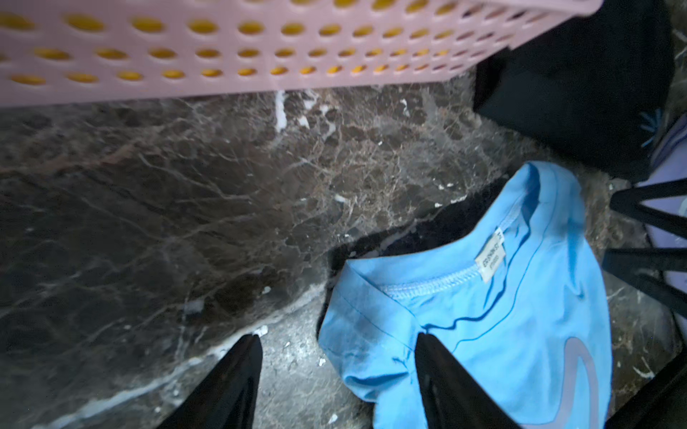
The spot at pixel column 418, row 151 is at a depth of 175mm.
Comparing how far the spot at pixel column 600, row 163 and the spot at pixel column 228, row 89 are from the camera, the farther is the spot at pixel column 600, row 163.
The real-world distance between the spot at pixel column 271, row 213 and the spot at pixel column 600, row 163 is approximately 338mm.
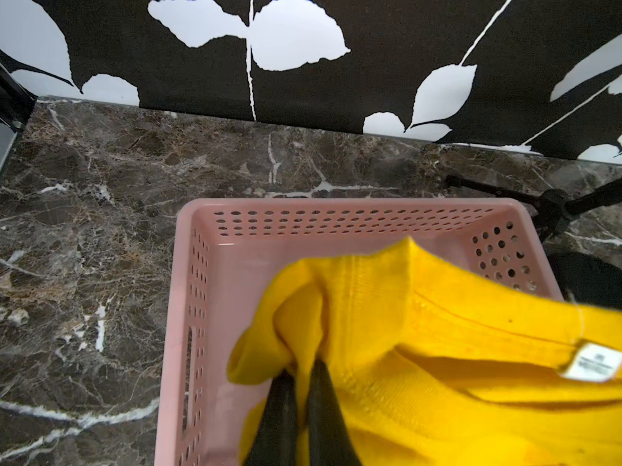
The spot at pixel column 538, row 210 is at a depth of 292mm.
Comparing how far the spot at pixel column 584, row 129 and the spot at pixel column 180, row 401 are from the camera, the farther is the spot at pixel column 584, row 129.
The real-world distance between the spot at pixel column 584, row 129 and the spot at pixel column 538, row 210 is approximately 235mm.
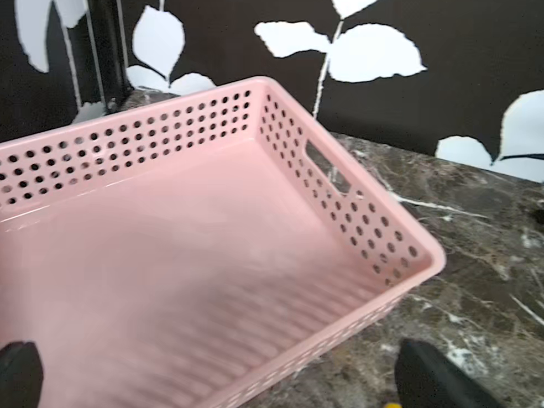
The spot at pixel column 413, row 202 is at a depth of 449mm.
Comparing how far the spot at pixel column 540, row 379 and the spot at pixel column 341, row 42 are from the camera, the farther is the spot at pixel column 341, row 42.
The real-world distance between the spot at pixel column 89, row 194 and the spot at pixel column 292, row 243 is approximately 215mm.
